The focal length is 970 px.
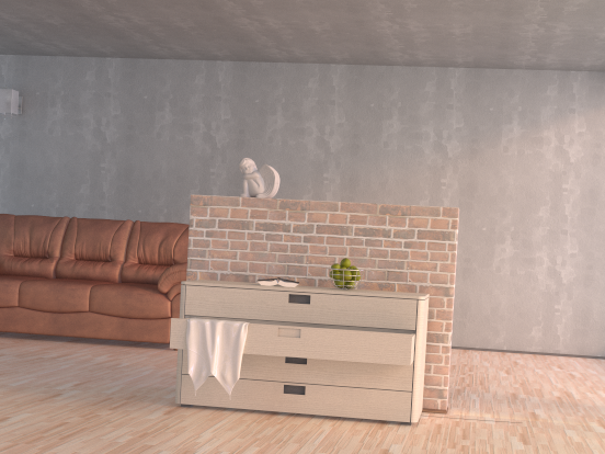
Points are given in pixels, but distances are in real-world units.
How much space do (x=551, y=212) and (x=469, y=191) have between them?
734 mm

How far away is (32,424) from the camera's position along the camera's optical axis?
4085mm

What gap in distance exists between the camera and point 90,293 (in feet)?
24.0

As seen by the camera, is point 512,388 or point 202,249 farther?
point 512,388

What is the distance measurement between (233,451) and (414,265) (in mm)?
1625

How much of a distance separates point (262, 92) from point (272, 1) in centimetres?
220

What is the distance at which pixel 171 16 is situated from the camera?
7378 millimetres

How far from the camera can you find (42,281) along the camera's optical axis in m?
7.42

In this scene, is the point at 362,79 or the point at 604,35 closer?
the point at 604,35

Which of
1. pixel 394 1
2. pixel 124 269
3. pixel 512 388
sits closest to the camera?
pixel 512 388

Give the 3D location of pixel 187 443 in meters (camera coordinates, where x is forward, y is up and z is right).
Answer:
(3.86, -0.86, -0.46)

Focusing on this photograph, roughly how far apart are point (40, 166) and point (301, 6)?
11.9 ft

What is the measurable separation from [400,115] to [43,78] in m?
3.37

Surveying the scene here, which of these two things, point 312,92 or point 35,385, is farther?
point 312,92

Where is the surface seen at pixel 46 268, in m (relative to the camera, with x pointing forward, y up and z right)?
(7.99, -0.34, -2.08)

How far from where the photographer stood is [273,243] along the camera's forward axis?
511 centimetres

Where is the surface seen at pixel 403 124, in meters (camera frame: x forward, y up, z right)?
(8.66, 0.91, 0.90)

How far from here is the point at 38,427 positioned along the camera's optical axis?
4.04 m

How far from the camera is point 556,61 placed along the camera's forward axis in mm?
8088

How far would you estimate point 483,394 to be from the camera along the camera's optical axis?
571cm

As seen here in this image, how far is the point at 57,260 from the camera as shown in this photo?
8.07 metres

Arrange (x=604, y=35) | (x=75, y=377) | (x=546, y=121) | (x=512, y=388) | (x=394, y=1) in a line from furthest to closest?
1. (x=546, y=121)
2. (x=604, y=35)
3. (x=394, y=1)
4. (x=512, y=388)
5. (x=75, y=377)

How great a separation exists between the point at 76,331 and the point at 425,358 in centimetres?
332
